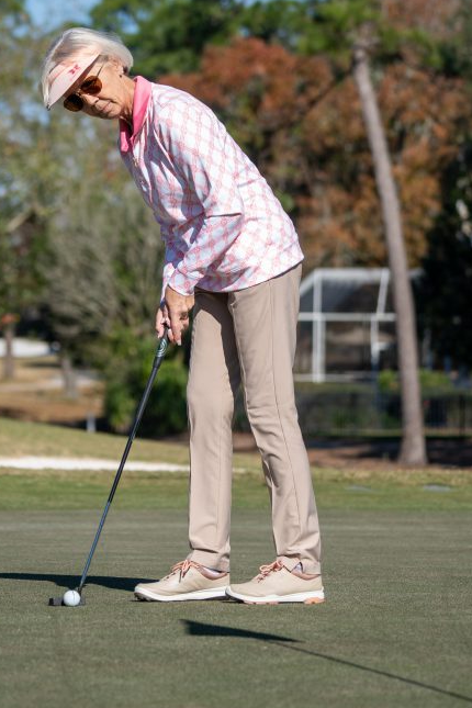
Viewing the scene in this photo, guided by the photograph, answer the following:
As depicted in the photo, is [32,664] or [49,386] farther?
[49,386]

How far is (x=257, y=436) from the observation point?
5203 mm

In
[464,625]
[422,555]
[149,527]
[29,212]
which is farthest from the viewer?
[29,212]

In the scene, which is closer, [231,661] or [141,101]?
[231,661]

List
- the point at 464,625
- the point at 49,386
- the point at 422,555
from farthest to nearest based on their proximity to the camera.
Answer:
the point at 49,386 > the point at 422,555 > the point at 464,625

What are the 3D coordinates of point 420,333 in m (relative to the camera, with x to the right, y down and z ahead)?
(4.64, -0.53, 39.22)

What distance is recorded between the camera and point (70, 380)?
51.4m

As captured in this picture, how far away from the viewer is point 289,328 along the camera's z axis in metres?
5.23

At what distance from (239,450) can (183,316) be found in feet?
80.6

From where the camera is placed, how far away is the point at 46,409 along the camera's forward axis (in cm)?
4241

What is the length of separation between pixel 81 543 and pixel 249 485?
21.5ft

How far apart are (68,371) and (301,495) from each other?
45.7m

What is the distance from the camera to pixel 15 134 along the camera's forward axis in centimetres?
3200

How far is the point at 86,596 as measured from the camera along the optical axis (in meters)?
5.16

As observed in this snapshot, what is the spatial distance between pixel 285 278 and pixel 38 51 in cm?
2737

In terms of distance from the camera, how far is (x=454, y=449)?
28359 millimetres

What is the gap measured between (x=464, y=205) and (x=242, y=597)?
33.1 meters

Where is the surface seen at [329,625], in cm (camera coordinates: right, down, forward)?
(27, 78, 450)

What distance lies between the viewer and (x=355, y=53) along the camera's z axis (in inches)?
968

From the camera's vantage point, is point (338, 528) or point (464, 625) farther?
point (338, 528)

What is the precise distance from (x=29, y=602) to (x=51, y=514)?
5.22 m

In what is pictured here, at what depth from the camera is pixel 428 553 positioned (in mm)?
6934

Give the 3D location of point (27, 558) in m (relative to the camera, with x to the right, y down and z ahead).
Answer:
(-0.89, 0.87, 6.64)
